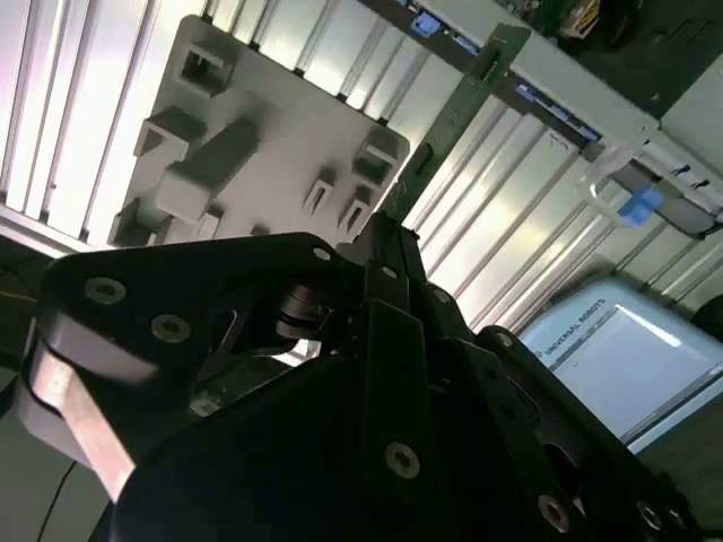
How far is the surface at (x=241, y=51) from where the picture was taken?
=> About 350 mm.
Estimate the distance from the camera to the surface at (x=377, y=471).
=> 62 mm or so.
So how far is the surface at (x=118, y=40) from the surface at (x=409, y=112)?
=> I'd say 241 mm.
